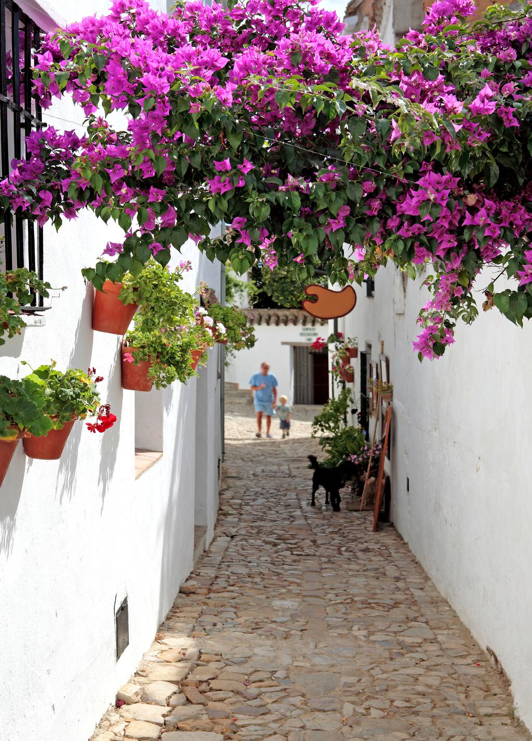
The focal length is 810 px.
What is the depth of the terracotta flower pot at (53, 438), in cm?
304.3
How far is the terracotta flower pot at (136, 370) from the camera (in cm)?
483.6
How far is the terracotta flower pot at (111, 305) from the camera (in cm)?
415.6
